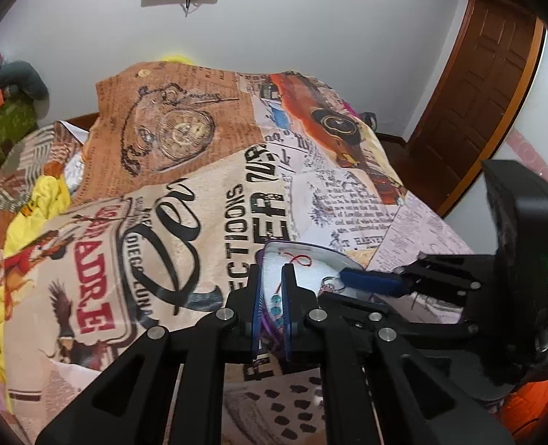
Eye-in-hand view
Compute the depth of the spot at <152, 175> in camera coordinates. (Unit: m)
0.374 metres
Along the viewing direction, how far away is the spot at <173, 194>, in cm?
25.2 centimetres
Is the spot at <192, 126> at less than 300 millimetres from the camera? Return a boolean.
False
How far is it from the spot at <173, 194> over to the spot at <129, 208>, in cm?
10.5 centimetres
